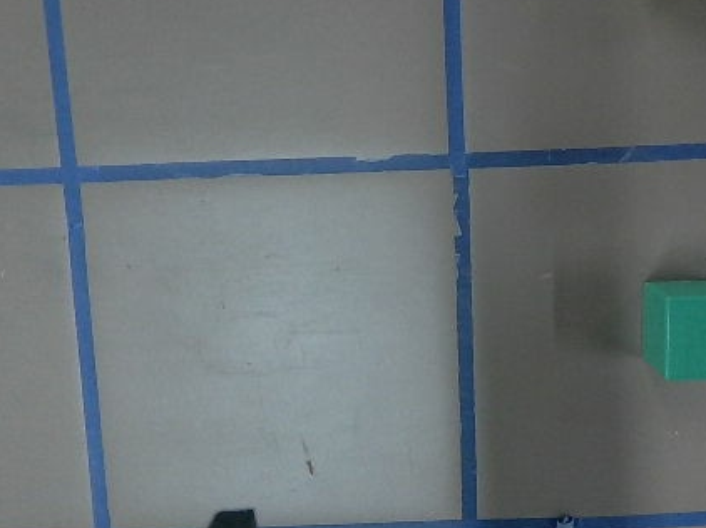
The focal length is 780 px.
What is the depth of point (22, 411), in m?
0.497
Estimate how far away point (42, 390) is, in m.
0.495
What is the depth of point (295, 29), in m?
0.465
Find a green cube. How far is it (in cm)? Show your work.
Position in the image: (696, 321)
Edges: (697, 281), (697, 378)
Size in pixels = 378 - 281 = 97 px
Real size ≈ 5.8 cm
Depth = focal length · real size / size in pixels = 780 · 5.8 / 97 = 46.6 cm
